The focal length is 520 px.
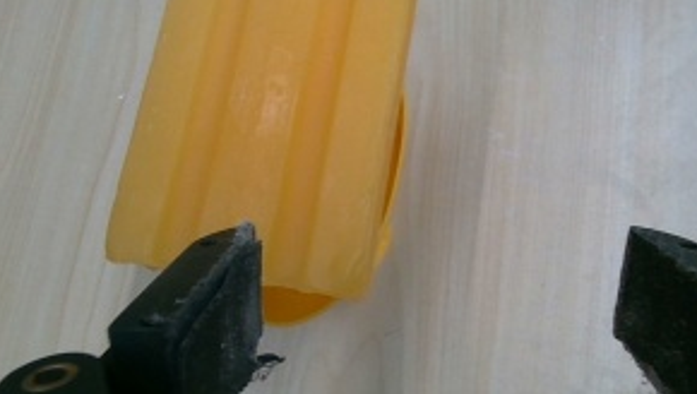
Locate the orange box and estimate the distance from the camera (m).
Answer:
(277, 106), 0.147 m

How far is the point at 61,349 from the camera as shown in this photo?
9.01 inches

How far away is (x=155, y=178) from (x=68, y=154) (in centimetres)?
13.2

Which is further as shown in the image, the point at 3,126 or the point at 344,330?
the point at 3,126

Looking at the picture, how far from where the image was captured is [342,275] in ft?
0.436

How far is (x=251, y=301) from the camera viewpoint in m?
0.092

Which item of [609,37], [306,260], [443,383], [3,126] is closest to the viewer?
[306,260]

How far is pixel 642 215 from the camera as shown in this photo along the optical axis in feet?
0.673

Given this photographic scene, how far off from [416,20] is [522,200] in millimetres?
97

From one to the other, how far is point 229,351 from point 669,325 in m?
0.071

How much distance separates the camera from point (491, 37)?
23.5 cm

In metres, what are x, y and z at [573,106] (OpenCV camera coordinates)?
(0.098, -0.039, 0.221)

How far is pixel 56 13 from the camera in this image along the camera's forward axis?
0.896ft

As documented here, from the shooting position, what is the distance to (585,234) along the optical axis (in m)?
0.207

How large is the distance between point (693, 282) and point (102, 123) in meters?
0.249

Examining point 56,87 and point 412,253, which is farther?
point 56,87

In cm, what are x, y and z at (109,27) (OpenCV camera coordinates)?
(-11.5, -8.1, 26.7)

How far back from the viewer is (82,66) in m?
0.263
